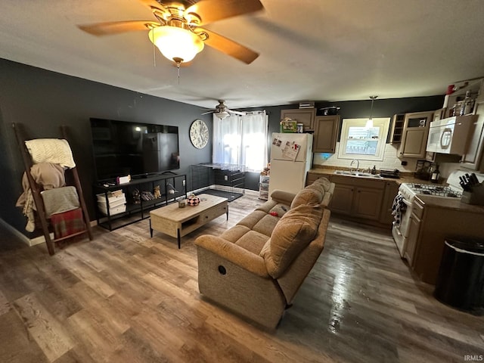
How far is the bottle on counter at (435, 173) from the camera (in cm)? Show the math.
Endpoints: (435, 163), (434, 183)
Actual span ~ 31.3 cm
Span in pixels = sqrt((435 - 434)**2 + (183 - 163)**2) = 20 px
Focal length ~ 190 px
Depth = focal length * actual span / span in pixels = 190 * 31.3 / 20 = 297.4 cm
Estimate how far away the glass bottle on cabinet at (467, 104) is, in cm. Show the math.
Endpoints: (470, 90), (462, 115)
Actual span ~ 30.2 cm
Span in pixels = sqrt((470 - 462)**2 + (115 - 90)**2) = 26 px
Depth = focal length * actual span / span in pixels = 190 * 30.2 / 26 = 220.7 cm
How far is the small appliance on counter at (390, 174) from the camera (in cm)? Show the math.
Endpoints: (379, 173), (399, 174)
Actual span ~ 37.1 cm
Span in pixels = sqrt((399 - 379)**2 + (174 - 173)**2) = 20 px
Depth = focal length * actual span / span in pixels = 190 * 37.1 / 20 = 352.4 cm
